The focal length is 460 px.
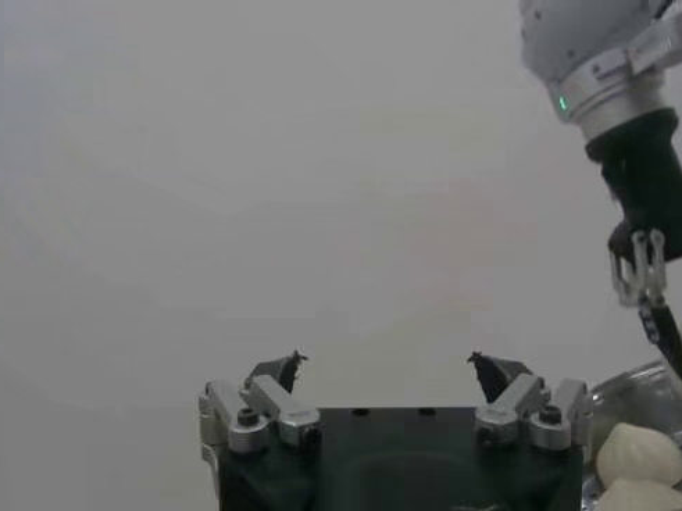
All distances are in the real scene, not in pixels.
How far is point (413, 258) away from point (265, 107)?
1.068 ft

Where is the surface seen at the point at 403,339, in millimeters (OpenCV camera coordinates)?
(96, 127, 690)

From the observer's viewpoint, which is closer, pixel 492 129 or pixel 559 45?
pixel 559 45

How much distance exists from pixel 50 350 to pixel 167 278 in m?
0.190

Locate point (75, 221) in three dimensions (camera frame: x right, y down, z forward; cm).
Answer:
(-38.6, -4.9, 68.1)

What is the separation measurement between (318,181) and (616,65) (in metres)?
0.449

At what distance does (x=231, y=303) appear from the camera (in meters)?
0.683

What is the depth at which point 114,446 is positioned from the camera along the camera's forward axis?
656 millimetres

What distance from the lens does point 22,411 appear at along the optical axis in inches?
25.76

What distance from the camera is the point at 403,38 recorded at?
73.7 centimetres

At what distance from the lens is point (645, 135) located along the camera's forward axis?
1.112 ft

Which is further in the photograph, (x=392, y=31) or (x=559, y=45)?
(x=392, y=31)

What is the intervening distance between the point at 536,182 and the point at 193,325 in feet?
1.931

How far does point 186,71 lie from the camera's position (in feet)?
2.316

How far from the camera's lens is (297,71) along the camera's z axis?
72.0 cm

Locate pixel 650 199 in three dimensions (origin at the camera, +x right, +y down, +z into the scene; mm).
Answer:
(240, -43, 343)

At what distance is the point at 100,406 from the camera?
0.661 m

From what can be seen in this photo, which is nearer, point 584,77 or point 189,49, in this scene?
point 584,77

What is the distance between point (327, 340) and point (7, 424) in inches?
18.12

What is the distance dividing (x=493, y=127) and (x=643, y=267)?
469mm

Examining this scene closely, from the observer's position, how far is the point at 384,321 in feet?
2.269
